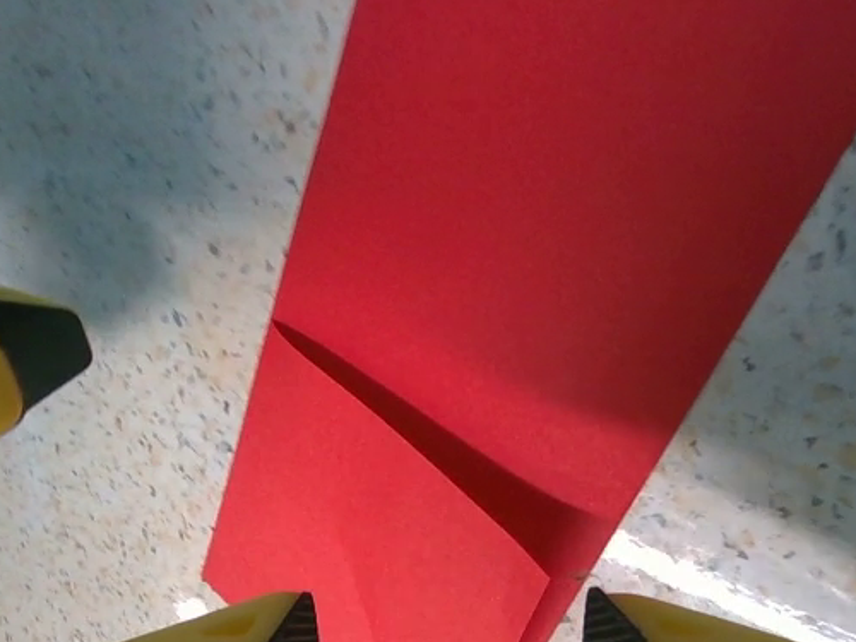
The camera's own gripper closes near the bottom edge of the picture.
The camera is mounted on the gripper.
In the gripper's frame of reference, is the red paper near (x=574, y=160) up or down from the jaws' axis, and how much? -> Up by 55 millimetres.
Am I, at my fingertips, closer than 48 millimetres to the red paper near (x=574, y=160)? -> No.
